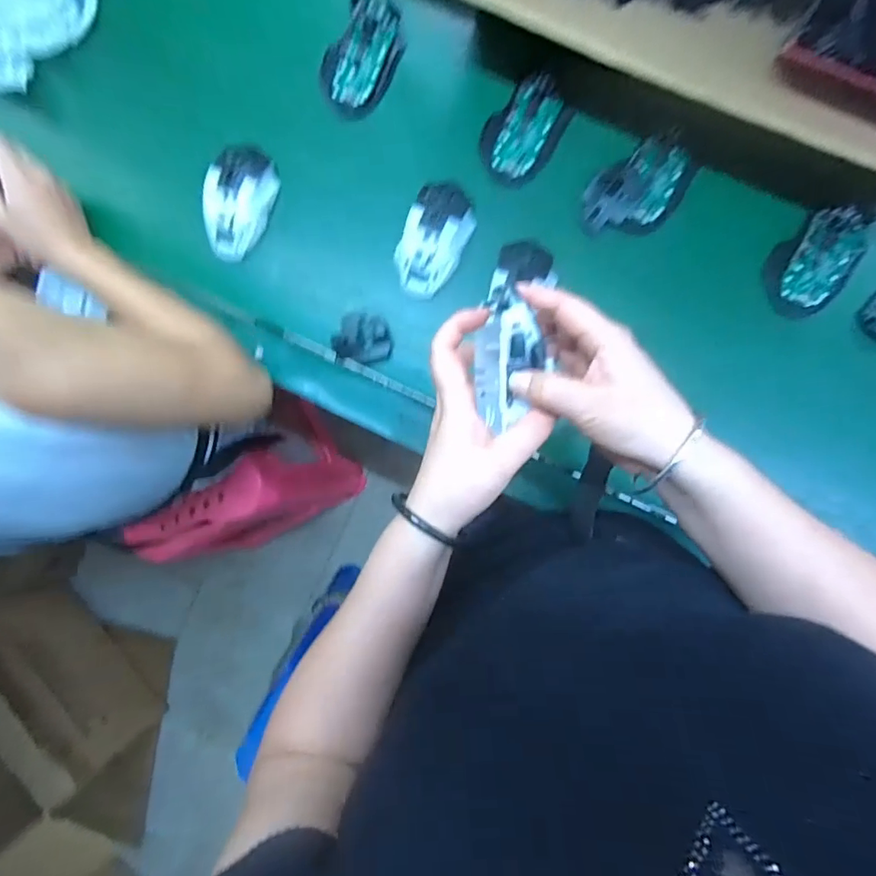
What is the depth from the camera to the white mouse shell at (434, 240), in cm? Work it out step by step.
Edge pixels: (457, 185), (407, 294)
Physical span parallel to the image plane ≈ 12.6 cm
Span in pixels = √((457 - 407)² + (294 - 185)²) = 120 px
Focal length ≈ 510 px
Distance from the camera = focal length × physical span / span in pixels = 510 × 12.6 / 120 = 53.5 cm
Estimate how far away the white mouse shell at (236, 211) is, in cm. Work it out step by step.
Edge pixels: (255, 146), (217, 257)
Physical span parallel to the image plane ≈ 12.7 cm
Span in pixels = √((255 - 217)² + (257 - 146)²) = 117 px
Distance from the camera = focal length × physical span / span in pixels = 510 × 12.7 / 117 = 55.4 cm
